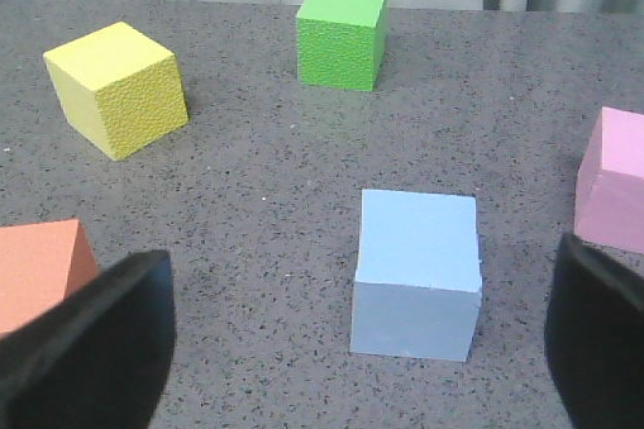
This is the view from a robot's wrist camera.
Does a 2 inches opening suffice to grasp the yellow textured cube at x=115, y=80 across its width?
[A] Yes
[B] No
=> B
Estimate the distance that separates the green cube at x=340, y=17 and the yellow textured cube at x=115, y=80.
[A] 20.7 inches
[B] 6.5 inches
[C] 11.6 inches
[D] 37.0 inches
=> B
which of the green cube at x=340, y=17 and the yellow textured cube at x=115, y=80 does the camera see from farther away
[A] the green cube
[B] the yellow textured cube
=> A
